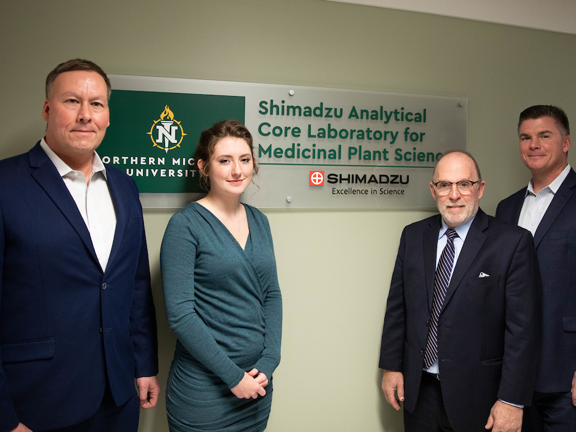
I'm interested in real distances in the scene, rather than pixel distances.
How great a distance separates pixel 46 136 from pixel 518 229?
189 cm

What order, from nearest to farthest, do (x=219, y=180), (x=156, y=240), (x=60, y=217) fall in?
(x=60, y=217)
(x=219, y=180)
(x=156, y=240)

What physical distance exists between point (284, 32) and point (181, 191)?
0.95 m

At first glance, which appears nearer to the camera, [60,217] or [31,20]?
[60,217]

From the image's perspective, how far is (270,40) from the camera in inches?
79.8

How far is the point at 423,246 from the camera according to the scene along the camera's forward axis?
1833mm

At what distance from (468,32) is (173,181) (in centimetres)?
182

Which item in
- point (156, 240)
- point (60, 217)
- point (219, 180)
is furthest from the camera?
point (156, 240)

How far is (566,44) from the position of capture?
237 centimetres

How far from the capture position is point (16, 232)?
4.10 ft

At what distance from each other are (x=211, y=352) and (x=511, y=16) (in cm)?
242

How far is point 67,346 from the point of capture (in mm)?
1313

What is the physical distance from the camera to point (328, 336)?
84.5 inches

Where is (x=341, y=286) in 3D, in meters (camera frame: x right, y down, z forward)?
(0.29, 0.38, 2.15)

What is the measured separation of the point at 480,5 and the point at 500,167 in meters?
0.92

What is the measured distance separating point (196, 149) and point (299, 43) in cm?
78

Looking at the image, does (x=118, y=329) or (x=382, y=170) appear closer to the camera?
(x=118, y=329)

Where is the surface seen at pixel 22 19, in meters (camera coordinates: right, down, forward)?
(-1.18, -0.87, 1.82)

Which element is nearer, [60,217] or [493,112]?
[60,217]

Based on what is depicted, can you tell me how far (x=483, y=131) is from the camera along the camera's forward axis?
2.29 m

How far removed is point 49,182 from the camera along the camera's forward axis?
1336 mm

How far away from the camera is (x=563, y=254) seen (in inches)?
69.2

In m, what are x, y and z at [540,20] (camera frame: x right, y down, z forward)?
(1.48, -1.15, 2.32)
